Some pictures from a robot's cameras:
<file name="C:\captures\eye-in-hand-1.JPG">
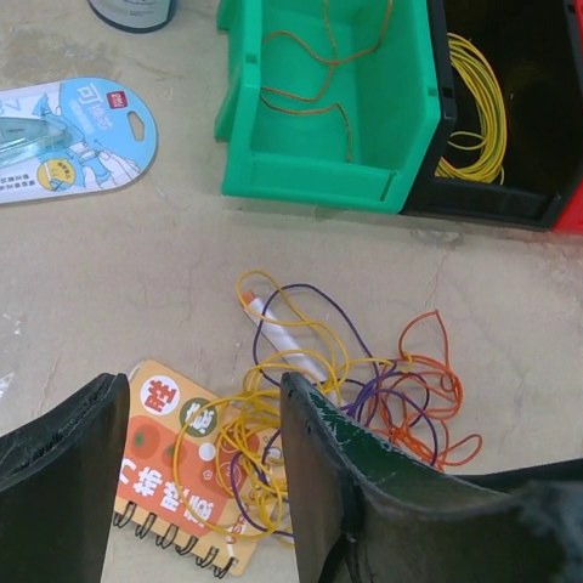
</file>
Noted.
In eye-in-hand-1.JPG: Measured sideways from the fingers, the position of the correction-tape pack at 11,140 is 11.9 centimeters to the left.
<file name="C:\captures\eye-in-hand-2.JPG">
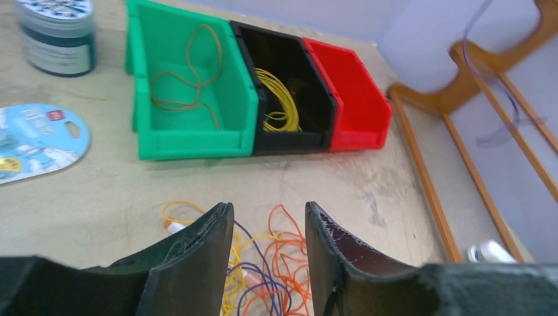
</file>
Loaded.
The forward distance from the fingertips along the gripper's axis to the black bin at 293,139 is 18.0 centimeters.
